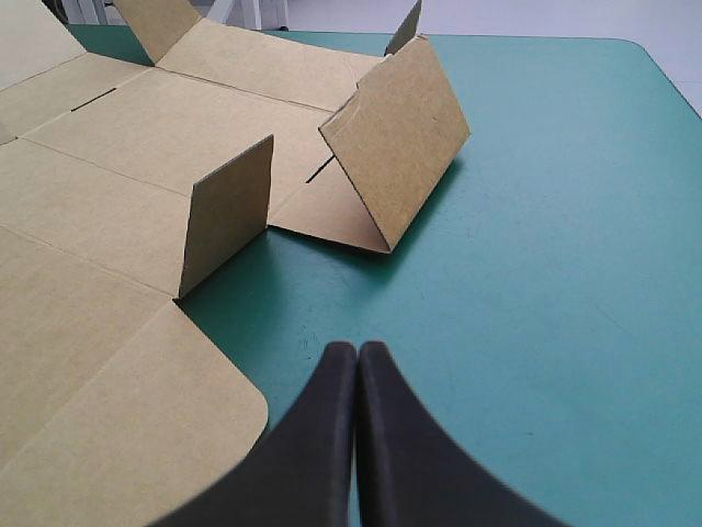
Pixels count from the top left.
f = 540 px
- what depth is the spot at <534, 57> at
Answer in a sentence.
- The spot at <534, 57> sits about 0.658m away.
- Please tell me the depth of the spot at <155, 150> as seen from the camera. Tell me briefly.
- 0.480m from the camera.
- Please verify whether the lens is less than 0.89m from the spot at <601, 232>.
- Yes.
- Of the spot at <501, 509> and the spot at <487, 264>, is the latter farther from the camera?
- Yes.
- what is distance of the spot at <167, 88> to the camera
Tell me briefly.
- Approximately 0.569m.
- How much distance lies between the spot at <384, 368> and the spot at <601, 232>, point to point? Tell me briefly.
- Somewhere around 0.360m.
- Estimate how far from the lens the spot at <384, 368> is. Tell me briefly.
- Roughly 0.104m.
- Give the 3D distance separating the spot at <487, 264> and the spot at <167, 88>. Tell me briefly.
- ~0.385m
